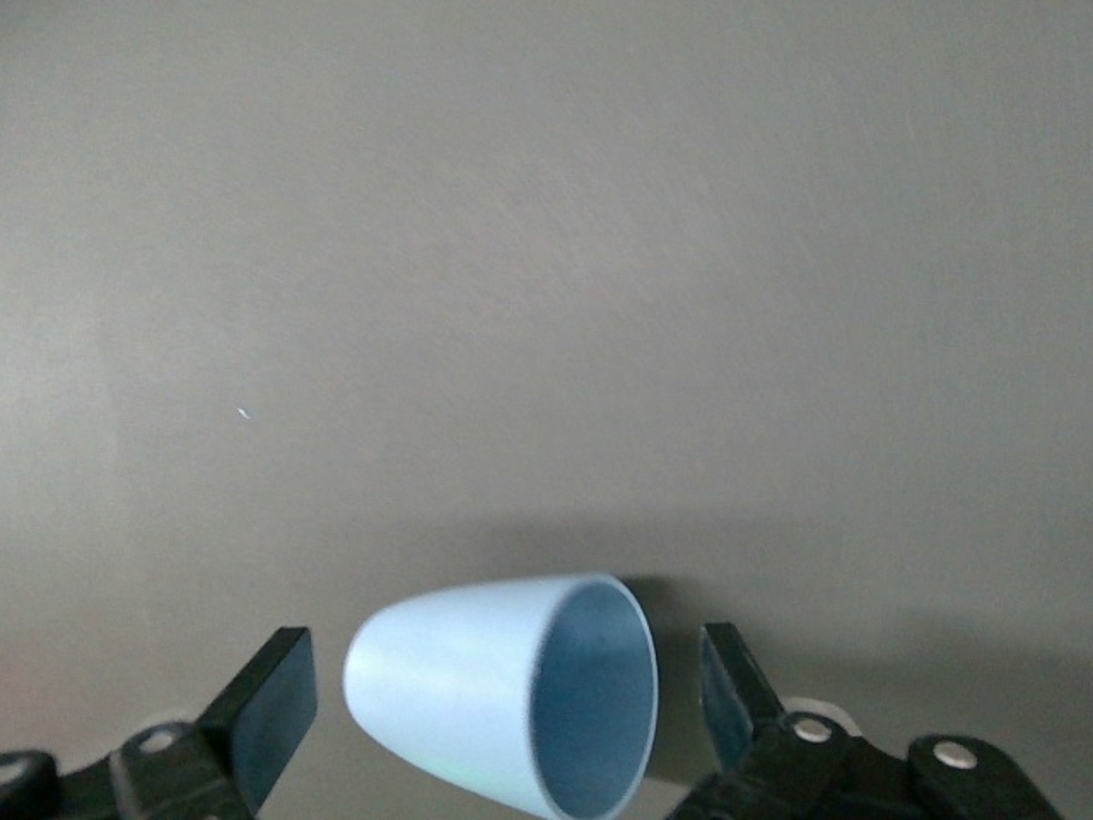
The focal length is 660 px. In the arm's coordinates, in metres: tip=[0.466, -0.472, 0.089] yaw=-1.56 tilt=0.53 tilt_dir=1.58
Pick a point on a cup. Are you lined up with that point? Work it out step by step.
Cup: pixel (509, 687)
Spot straight below the gripper: (656, 562)
Error right in the picture ≈ -0.016 m
Error up in the picture ≈ -0.019 m
Picture right, in the arm's axes = (cos(yaw), sin(yaw)) = (cos(-1.56), sin(-1.56)) = (0.011, -1.000)
Picture up, in the arm's axes = (-sin(yaw), cos(yaw)) = (1.000, 0.011)
Move = error right × picture right + error up × picture up = -0.016 × (0.011, -1.000) + (-0.019) × (1.000, 0.011) = (-0.019, 0.016) m
New position = tip + move = (0.466, -0.472) + (-0.019, 0.016) = (0.447, -0.456) m
Length of the move = √((-0.019)² + 0.016²) = 0.025 m
Lined up (within 0.02 m)? 0.025 ≥ 0.02, so no
